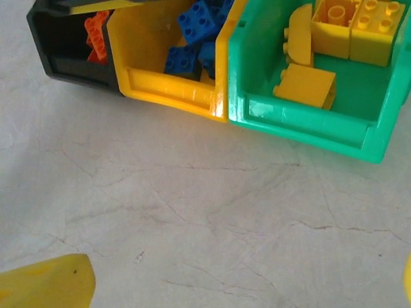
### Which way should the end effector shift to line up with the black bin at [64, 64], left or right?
To reach the black bin at [64, 64], the hand has to go left.

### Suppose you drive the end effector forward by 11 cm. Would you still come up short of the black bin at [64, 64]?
yes

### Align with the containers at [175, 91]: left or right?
The lateral correction needed for the containers at [175, 91] is to the left.

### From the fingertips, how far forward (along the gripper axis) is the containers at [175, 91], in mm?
The approach depth from the fingertips to the containers at [175, 91] is about 198 mm.

